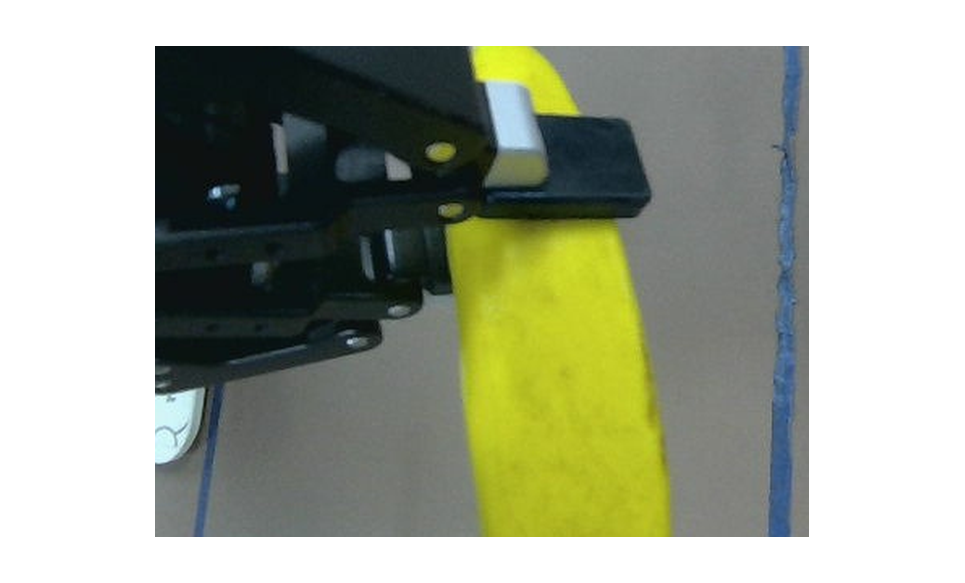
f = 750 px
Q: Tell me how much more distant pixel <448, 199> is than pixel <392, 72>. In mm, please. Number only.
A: 23
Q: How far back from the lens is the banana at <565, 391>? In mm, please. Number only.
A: 149
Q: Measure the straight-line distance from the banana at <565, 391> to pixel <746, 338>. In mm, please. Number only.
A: 236
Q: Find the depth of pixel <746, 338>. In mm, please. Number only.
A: 358
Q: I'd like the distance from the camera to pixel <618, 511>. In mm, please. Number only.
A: 146
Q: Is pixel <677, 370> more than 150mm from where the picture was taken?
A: yes
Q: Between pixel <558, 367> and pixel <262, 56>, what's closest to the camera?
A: pixel <262, 56>
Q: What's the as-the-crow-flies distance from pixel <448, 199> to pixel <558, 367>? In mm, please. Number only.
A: 41
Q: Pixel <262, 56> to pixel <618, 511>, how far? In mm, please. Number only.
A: 103
